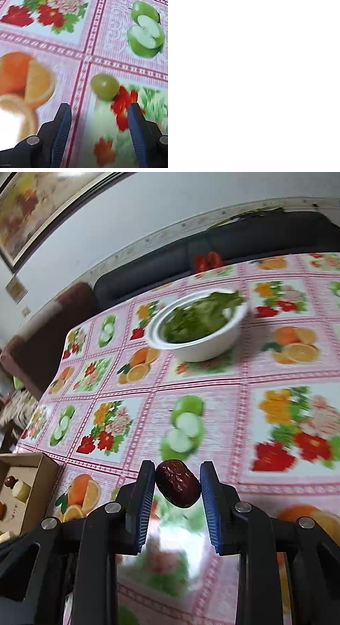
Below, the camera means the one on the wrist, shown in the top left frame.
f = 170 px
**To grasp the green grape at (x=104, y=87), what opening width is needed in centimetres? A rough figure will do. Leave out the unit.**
3

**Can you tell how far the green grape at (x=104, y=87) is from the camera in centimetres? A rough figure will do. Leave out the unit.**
15

